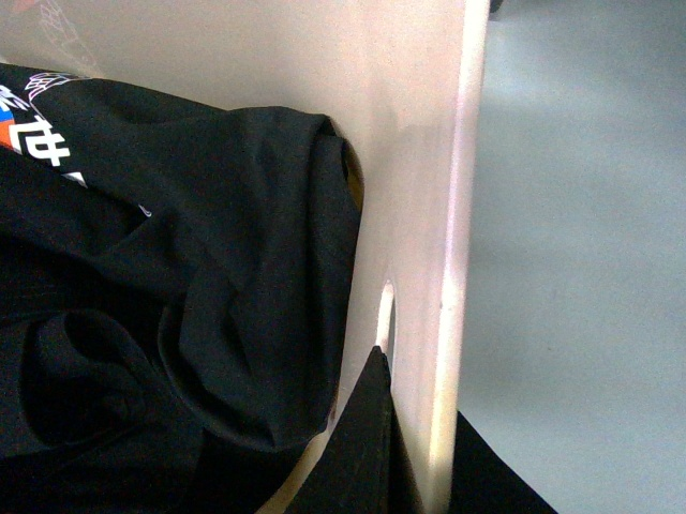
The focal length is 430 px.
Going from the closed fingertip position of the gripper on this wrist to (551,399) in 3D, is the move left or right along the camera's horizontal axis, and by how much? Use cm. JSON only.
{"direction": "right", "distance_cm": 17.9}

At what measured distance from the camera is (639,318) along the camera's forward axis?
38.9cm

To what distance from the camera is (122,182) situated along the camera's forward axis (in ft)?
0.678

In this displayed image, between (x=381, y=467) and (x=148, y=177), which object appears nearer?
(x=381, y=467)

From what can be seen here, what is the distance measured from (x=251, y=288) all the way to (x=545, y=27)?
0.394m

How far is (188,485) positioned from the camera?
0.686ft

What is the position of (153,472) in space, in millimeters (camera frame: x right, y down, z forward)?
(-94, 105, 210)

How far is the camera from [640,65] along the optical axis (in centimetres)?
40.2

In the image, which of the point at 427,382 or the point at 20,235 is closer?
the point at 427,382

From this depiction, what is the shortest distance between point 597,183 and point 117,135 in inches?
15.60

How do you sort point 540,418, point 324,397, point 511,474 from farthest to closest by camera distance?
1. point 540,418
2. point 324,397
3. point 511,474

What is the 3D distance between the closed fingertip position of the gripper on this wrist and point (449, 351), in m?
0.041

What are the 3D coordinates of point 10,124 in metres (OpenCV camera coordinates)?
(-0.165, -0.068, 0.210)

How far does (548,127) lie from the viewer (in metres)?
0.397

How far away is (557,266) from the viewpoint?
390 mm

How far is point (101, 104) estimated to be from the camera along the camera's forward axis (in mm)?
201

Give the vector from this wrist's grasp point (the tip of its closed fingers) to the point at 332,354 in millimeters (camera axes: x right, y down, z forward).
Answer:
(-12, 18, 86)

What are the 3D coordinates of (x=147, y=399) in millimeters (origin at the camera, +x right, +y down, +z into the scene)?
(-100, 70, 216)

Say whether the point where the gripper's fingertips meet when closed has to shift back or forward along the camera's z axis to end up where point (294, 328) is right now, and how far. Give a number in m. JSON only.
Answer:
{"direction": "forward", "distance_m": 0.081}

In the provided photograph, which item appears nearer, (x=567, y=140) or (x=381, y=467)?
(x=381, y=467)

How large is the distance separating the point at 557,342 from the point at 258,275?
0.313m

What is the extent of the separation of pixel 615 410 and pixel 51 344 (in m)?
0.436

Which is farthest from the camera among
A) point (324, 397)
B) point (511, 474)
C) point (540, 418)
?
point (540, 418)

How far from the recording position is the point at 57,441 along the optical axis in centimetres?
19.5

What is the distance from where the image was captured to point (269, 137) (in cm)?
19.3

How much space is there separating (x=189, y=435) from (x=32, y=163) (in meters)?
0.158

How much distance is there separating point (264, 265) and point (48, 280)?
0.120m
